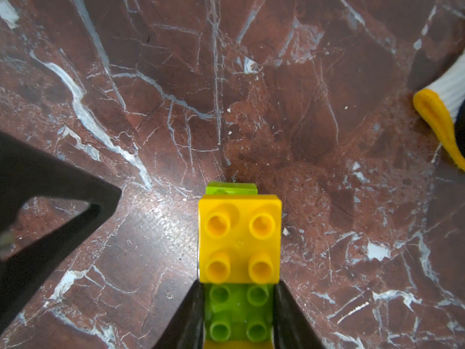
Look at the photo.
Planning a pinch grasp: is the yellow square at 238,220 narrower than the 0.01 metres finger gap? Answer yes or no.
Answer: no
What's the z-distance of the yellow square at 238,220 from the camera?
Answer: 0.075 metres
